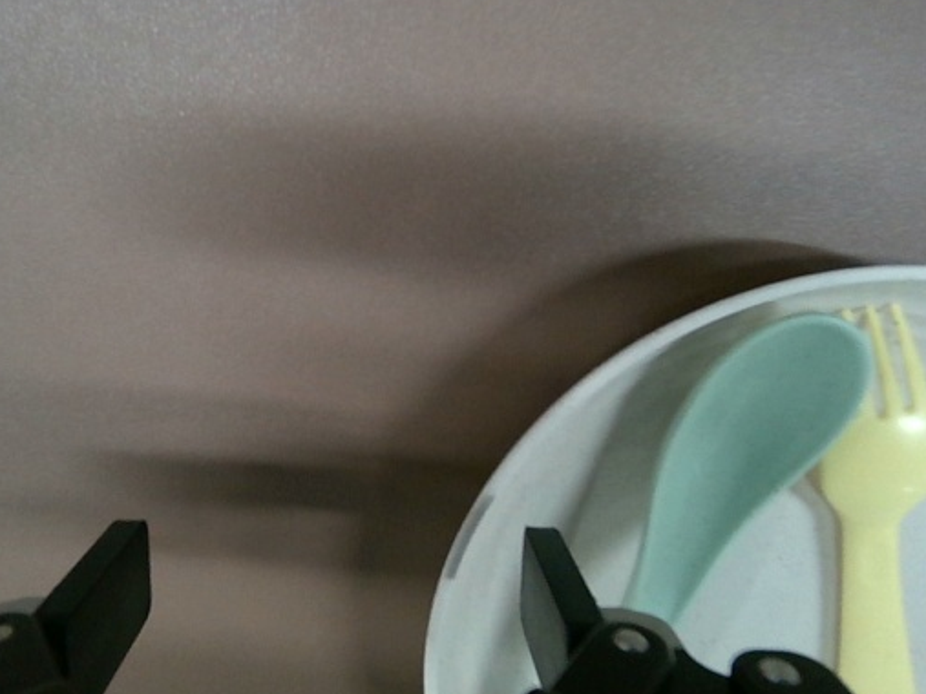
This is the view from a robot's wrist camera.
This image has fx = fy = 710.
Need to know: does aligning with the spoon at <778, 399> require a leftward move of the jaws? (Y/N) N
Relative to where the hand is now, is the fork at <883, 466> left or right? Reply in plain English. With respect to the fingers, the fork at <883, 466> is located on the right.
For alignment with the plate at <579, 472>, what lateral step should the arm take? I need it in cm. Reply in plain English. Taken left-right from the claw, the plate at <579, 472> is located 6.4 centimeters to the right.
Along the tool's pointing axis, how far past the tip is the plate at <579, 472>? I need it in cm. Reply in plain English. Along the gripper's pointing direction, the plate at <579, 472> lies ahead of the fingertips by 2.6 centimeters.
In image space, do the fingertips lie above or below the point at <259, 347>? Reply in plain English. The fingertips appear below the point at <259, 347> in the image.
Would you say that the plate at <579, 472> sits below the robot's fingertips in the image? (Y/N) N.
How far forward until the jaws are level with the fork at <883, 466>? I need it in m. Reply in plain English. The fingertips would come level with the fork at <883, 466> after a forward move of 0.010 meters.
